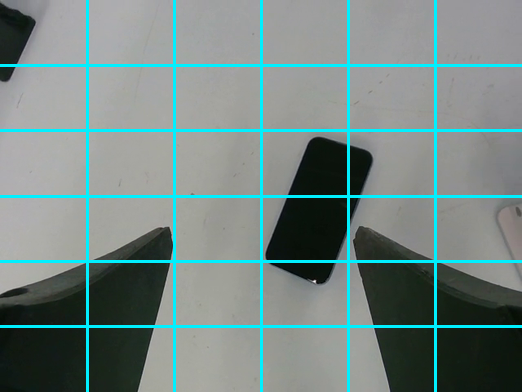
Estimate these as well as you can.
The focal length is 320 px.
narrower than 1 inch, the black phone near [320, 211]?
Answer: no
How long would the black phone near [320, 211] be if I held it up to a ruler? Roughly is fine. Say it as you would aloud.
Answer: six inches
